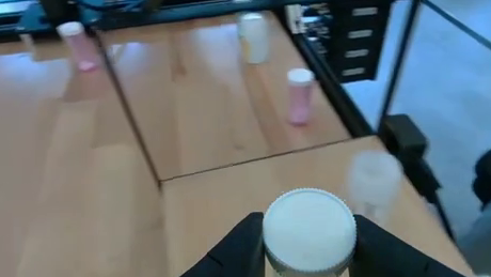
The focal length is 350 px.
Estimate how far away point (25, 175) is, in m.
0.358
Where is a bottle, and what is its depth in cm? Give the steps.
Pixel: (252, 20)
Endpoints: (254, 13), (254, 63)
Span in pixels = 63 − 13 = 50 px
Real span ≈ 6.7 cm
Depth = focal length × real span ÷ span in pixels = 350 × 6.7 ÷ 50 = 46.9 cm
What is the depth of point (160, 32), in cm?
57.8
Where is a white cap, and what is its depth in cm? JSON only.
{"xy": [310, 222], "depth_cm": 9.9}
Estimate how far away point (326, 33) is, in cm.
68.7
